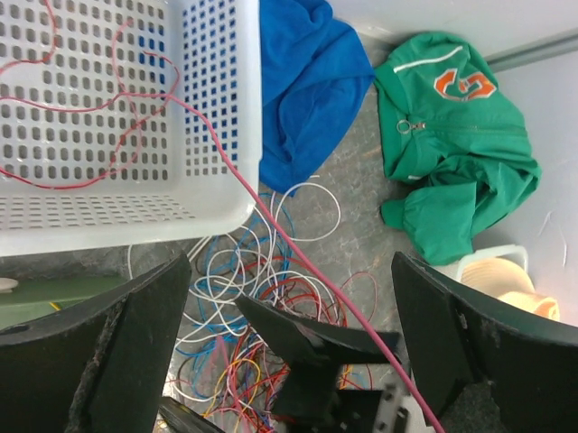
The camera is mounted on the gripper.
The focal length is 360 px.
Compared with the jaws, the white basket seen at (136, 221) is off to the left.
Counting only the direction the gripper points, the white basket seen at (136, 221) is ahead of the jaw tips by 0.09 m.
